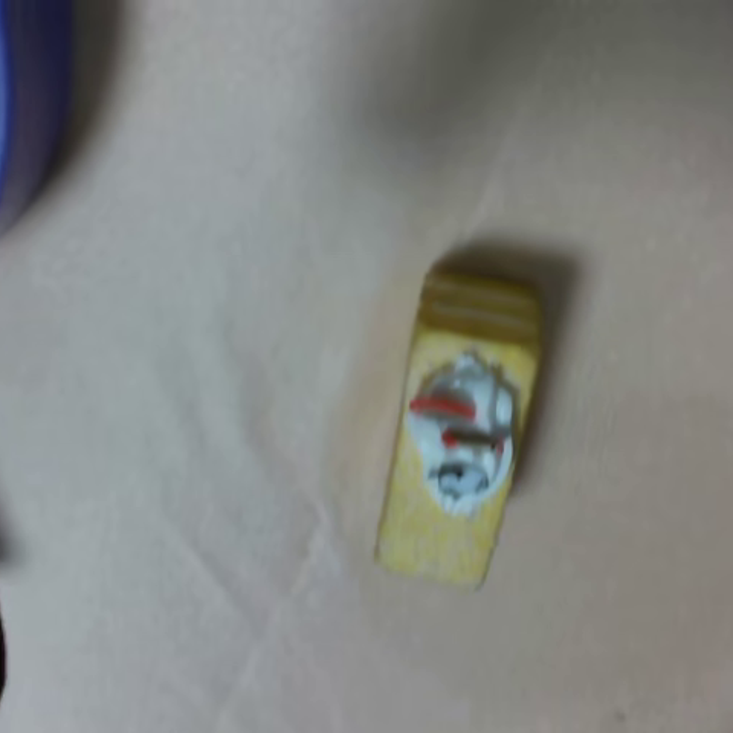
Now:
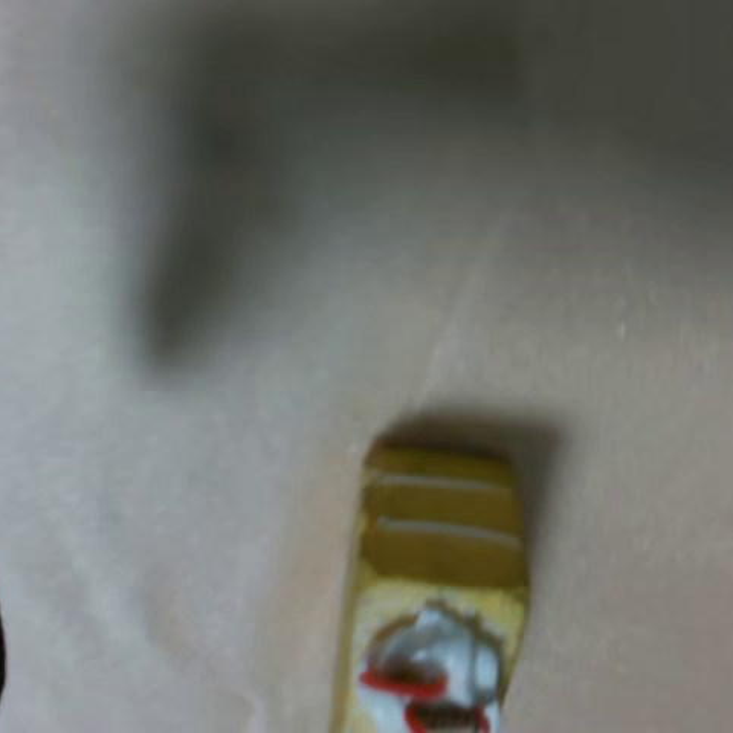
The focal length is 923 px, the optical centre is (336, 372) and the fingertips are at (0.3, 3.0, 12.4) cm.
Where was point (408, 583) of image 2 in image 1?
[450, 335]
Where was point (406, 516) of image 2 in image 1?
[453, 305]
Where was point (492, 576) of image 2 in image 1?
[513, 336]
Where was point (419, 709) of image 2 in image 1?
[453, 433]
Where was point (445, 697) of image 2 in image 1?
[472, 423]
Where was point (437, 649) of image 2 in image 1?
[468, 384]
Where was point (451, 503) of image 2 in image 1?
[487, 301]
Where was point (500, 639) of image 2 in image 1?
[516, 389]
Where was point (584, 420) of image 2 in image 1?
[596, 255]
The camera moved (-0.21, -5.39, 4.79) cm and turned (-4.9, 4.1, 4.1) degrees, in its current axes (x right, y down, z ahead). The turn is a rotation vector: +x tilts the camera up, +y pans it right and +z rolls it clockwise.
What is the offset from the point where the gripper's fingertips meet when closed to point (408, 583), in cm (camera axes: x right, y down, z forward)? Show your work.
Match in image 1: (450, 335)
Lens distortion: small
Without the rotation = (450, 335) rotated by (4.9, -4.1, -4.1) degrees = (378, 250)
Disparity in y = 250 - 583 = -333 px
Pixels from centre = 250 - 372 = -122 px
Depth = (focal length * move down - pixels from centre * move ahead) / disparity = (923 * (-5.39) - (-122) * 4.79) / (-333) = (-4974.97 - (-584.38)) / (-333) = -4390.59 / (-333) = 13.2 cm
Right of the camera = (x - centre x) * depth / focal length = (408 - 336) * 13.2 / 923 = 1.0 cm
Down from the camera = (y - centre y) * depth / focal length = (583 - 372) * 13.2 / 923 = 3.0 cm
Offset = (right, down, depth) - fingertips = (1.0, 3.0, 13.2) - (0.3, 3.0, 12.4) = (0.7, 0.0, 0.8) cm
Is that point where the fingertips would close? maybe
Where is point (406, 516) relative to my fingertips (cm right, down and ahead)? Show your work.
Match in image 1: (453, 305)
Lens distortion: small
Without the rotation = (453, 305) rotated by (4.9, -4.1, -4.1) degrees = (379, 220)
Disparity in y = 220 - 516 = -296 px
Pixels from centre = 220 - 372 = -152 px
Depth = (focal length * move down - pixels from centre * move ahead) / disparity = (923 * (-5.39) - (-152) * 4.79) / (-296) = (-4974.97 - (-728.08)) / (-296) = -4246.89 / (-296) = 14.3 cm
Right of the camera = (x - centre x) * depth / focal length = (406 - 336) * 14.3 / 923 = 1.1 cm
Down from the camera = (y - centre y) * depth / focal length = (516 - 372) * 14.3 / 923 = 2.2 cm
Offset = (right, down, depth) - fingertips = (1.1, 2.2, 14.3) - (0.3, 3.0, 12.4) = (0.8, -0.8, 1.9) cm
Is that point where the fingertips would close? no
